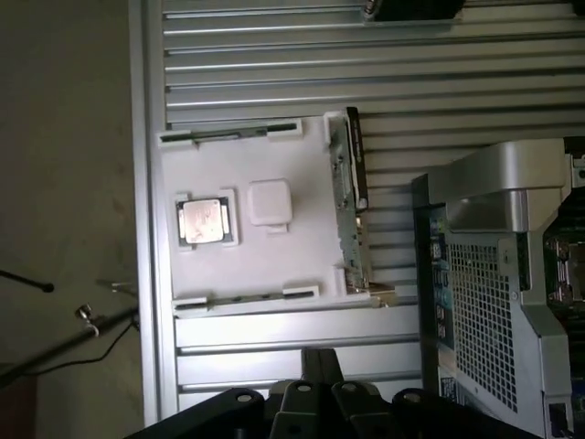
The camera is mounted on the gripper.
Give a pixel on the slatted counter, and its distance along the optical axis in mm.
(x=275, y=55), 389 millimeters
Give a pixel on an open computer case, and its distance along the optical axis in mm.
(x=484, y=293), 269 millimeters
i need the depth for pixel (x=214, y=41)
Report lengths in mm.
390 millimeters
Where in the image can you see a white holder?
(x=257, y=265)
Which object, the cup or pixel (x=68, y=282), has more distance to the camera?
I don't see any cup in this image.
